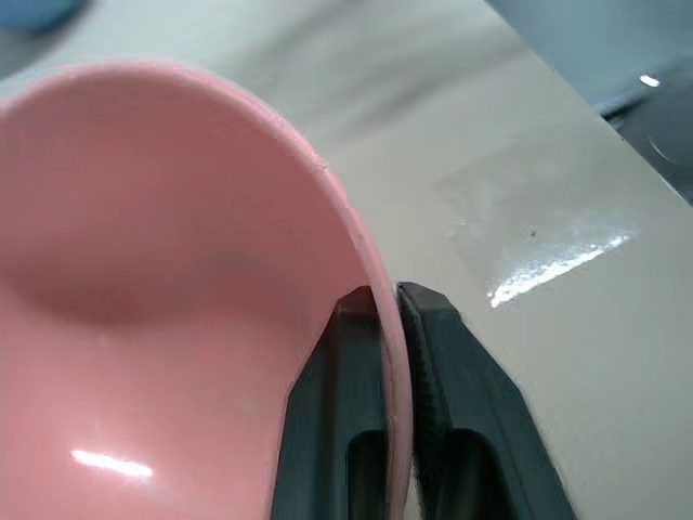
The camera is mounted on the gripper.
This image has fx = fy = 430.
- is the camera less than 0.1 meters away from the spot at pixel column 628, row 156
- no
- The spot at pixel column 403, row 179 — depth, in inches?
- 7.3 inches
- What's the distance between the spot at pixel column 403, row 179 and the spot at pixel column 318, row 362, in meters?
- 0.133 meters
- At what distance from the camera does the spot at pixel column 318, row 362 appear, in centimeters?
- 6.6 centimeters
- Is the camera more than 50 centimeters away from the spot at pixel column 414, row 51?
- no
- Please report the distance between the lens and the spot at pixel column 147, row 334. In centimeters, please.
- 13.3 centimeters
